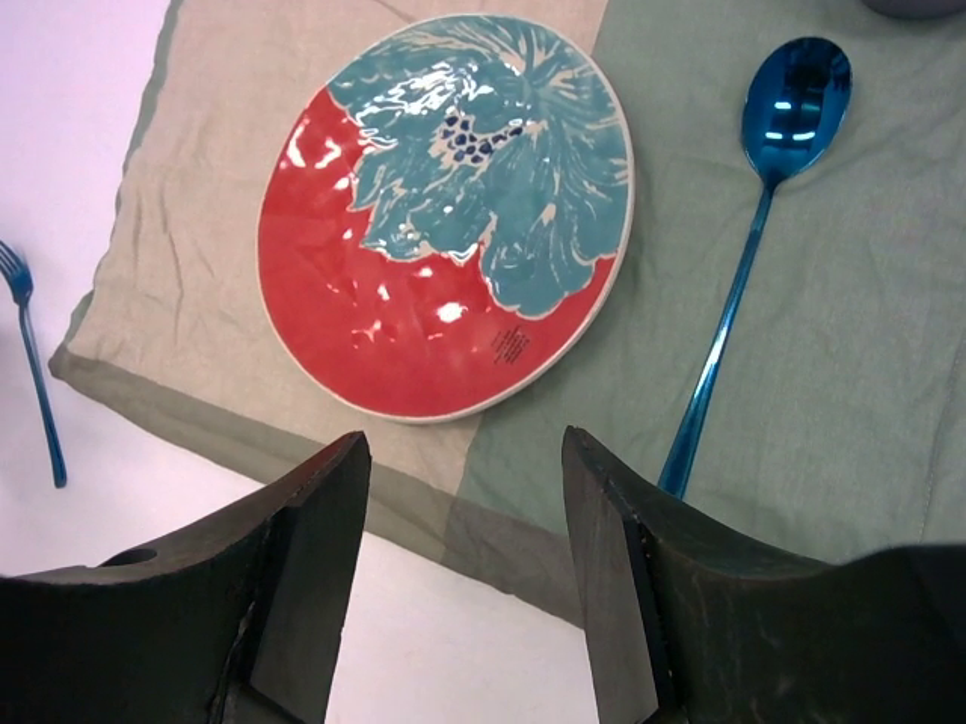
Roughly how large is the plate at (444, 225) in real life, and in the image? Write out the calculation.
Real size ≈ 20.8 cm
Opposite edges: (300, 364), (595, 68)
Apparent size = √((595 - 300)² + (364 - 68)²) = 418 px
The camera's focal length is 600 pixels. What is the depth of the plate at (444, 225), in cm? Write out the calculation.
Distance from the camera = focal length · real size / apparent size = 600 · 20.8 / 418 = 29.9 cm
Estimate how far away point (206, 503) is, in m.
0.363
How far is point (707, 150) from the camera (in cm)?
26.8
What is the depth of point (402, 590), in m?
0.305
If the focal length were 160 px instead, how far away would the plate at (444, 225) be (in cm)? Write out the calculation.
Distance from the camera = focal length · real size / apparent size = 160 · 20.8 / 418 = 8.0 cm
